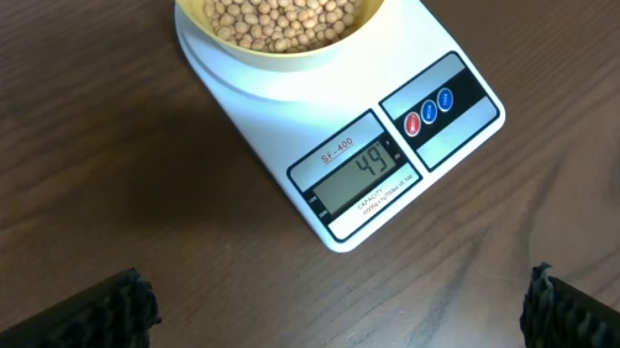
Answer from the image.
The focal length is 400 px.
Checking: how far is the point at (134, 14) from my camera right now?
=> Estimated at 281 mm.
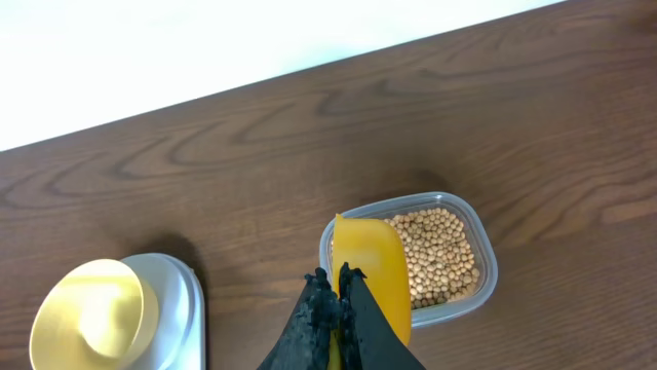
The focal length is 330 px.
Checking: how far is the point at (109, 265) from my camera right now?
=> Estimated at 343 mm.
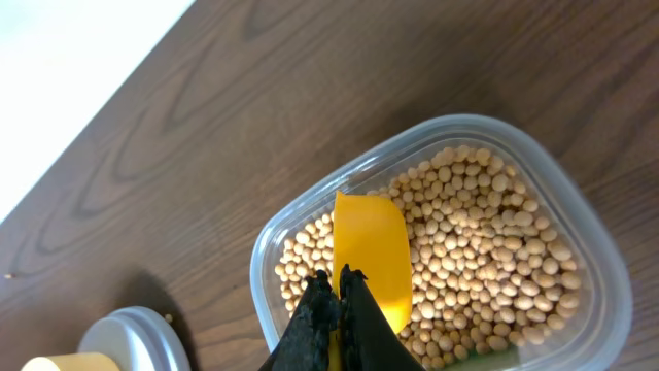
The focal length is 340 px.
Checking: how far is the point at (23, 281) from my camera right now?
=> Estimated at 487 mm.
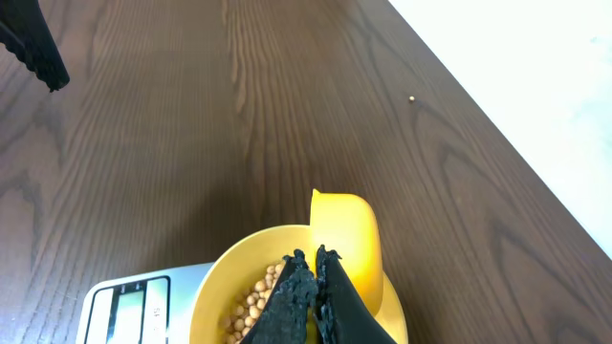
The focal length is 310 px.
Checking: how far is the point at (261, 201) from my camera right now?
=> Estimated at 309 mm.
